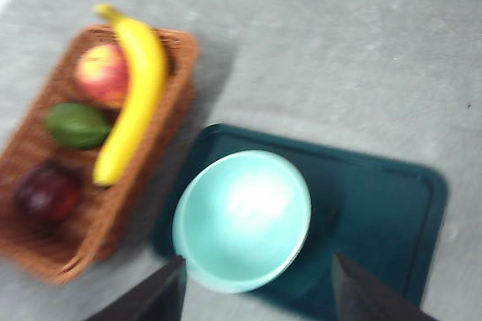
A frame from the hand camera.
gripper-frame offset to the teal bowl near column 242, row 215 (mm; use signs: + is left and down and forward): +15, +105, +241
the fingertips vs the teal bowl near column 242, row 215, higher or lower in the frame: lower
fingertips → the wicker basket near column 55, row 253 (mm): 351
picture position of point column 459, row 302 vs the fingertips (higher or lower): lower
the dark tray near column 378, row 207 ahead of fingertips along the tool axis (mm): 210
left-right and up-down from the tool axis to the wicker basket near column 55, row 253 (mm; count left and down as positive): +211, +147
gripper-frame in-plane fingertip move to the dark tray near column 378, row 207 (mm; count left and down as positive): -111, +80
